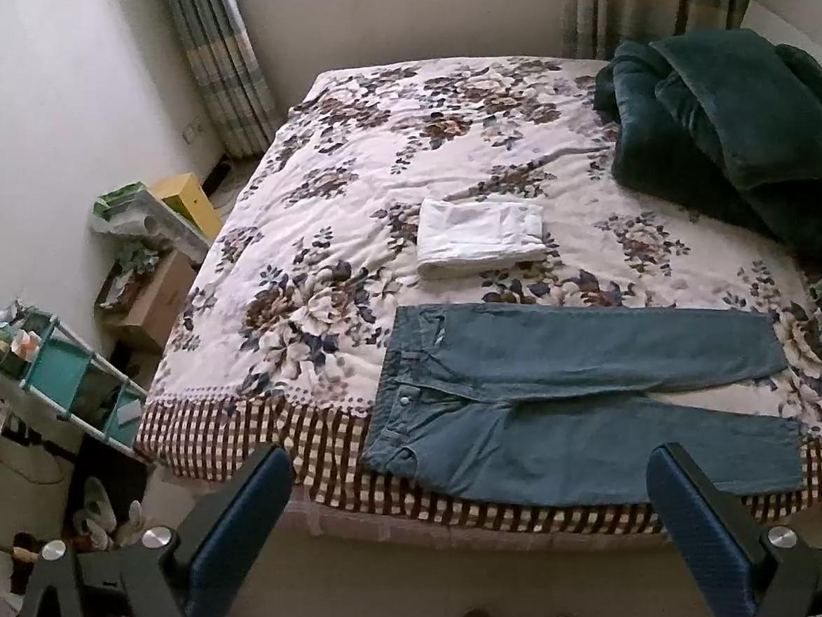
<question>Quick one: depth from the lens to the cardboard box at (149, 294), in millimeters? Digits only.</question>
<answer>1435</answer>
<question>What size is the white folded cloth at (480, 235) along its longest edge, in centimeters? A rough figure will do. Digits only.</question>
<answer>28</answer>
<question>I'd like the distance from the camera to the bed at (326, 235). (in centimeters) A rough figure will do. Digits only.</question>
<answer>104</answer>
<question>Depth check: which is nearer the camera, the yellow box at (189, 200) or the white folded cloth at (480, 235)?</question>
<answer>white folded cloth</answer>
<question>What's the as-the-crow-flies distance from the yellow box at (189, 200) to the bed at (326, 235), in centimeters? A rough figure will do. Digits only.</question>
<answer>121</answer>
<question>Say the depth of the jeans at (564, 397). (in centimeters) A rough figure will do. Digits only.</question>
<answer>74</answer>
